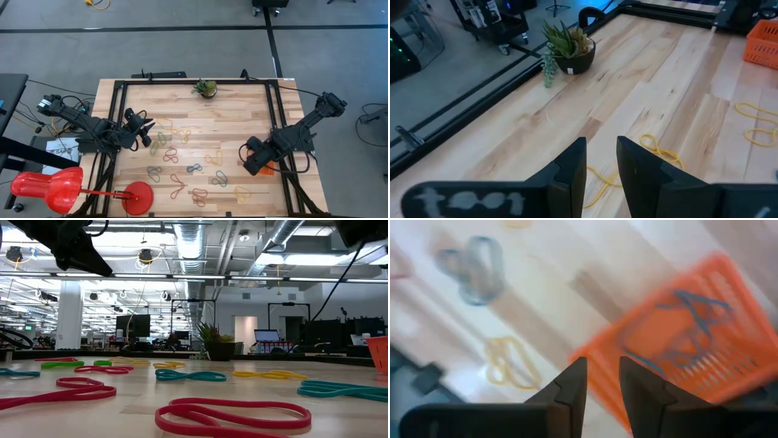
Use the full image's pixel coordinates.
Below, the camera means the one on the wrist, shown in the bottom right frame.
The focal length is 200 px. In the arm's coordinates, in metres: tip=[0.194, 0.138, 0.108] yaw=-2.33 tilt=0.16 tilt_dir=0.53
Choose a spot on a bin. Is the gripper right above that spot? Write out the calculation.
Bin: at (705, 359)
Where the gripper would land: (611, 313)
Gap right in the image ≈ 0.107 m
Gap up in the image ≈ -0.047 m
Image right, in the arm's axes = (cos(yaw), sin(yaw)) = (cos(-2.33), sin(-2.33)) = (-0.688, -0.725)
Image up, in the arm's axes = (-sin(yaw), cos(yaw)) = (0.725, -0.688)
Move = gap right × image right + gap up × image up = 0.107 × (-0.688, -0.725) + (-0.047) × (0.725, -0.688) = (-0.108, -0.045) m
Goal = tip + move = (0.194, 0.138) + (-0.108, -0.045) = (0.086, 0.093) m
Distance to move = √((-0.108)² + (-0.045)²) = 0.117 m
Lined up (within 0.02 m)? 0.117 ≥ 0.02, so no
